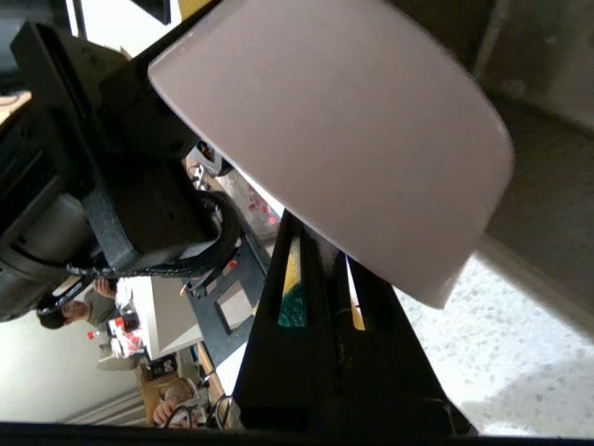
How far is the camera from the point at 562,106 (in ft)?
1.12

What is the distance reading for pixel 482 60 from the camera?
0.40 m

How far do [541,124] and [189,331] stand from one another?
1597mm

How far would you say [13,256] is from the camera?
6.81 inches

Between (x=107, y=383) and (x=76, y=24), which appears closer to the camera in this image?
(x=76, y=24)

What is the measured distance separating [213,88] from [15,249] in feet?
0.45

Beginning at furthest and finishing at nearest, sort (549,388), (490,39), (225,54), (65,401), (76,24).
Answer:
(65,401)
(76,24)
(490,39)
(549,388)
(225,54)

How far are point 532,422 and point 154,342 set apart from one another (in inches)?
63.76

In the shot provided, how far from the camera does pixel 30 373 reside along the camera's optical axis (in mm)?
3437

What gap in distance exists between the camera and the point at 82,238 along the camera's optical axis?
0.580 ft

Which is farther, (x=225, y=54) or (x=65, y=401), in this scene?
(x=65, y=401)

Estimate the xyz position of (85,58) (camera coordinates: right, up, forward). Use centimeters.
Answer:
(-9.7, 7.5, 17.9)

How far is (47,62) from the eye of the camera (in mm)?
163

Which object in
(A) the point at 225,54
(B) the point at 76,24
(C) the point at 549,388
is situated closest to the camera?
(A) the point at 225,54

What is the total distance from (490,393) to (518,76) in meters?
0.29

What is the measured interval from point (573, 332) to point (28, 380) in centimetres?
435.4

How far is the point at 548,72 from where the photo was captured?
1.148 ft

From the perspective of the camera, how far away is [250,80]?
9.5 cm

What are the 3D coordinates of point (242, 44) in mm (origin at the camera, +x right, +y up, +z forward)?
(-14, 44, 97)

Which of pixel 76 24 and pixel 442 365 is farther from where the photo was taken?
pixel 76 24

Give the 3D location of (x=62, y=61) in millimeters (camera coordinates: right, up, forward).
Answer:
(-103, 71, 170)

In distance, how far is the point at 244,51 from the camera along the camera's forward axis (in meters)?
0.10

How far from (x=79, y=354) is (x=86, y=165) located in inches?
164.80
